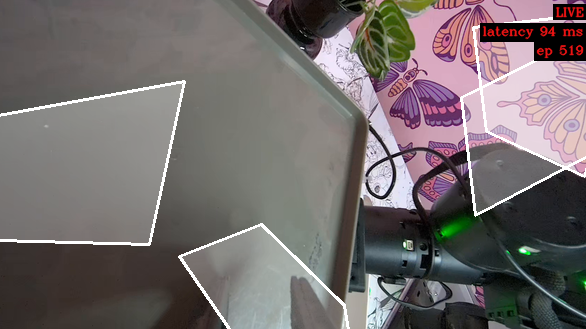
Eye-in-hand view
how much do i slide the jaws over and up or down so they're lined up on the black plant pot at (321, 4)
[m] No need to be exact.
Right by 0.07 m; up by 0.11 m

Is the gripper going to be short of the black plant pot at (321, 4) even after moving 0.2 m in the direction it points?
Yes

